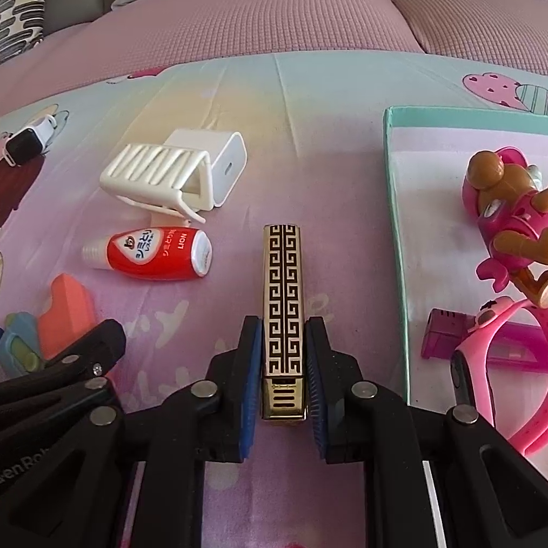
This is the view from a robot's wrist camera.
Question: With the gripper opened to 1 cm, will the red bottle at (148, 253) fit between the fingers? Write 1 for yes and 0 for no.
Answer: 0

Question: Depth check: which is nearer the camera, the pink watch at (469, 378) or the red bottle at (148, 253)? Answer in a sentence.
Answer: When the pink watch at (469, 378) and the red bottle at (148, 253) are compared by distance to the camera, the closer is the pink watch.

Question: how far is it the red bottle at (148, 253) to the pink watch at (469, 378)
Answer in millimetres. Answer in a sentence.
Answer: The distance separating the red bottle at (148, 253) and the pink watch at (469, 378) is roughly 141 mm.

